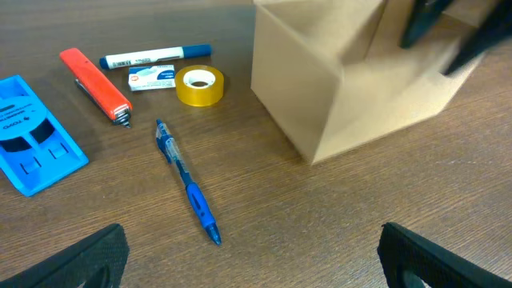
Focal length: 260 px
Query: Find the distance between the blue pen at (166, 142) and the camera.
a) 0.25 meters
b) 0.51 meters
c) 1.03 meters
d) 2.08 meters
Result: a
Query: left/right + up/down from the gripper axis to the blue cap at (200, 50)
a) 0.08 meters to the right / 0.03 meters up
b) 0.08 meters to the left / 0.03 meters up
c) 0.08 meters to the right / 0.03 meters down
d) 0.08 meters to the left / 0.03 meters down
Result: b
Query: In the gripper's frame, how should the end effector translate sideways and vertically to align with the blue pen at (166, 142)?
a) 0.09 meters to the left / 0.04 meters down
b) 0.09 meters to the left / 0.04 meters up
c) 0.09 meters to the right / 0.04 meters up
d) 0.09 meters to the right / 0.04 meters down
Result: a
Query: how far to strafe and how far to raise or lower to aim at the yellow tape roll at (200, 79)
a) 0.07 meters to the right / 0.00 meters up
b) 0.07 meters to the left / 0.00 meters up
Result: b
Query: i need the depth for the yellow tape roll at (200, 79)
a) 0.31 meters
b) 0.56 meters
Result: a
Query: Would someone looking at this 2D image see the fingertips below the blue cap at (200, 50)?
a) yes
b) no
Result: a
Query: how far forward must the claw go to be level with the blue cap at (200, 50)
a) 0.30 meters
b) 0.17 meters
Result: a
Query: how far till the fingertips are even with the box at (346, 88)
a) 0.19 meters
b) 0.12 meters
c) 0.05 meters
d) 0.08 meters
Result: b
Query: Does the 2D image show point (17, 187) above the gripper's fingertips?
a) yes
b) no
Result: a
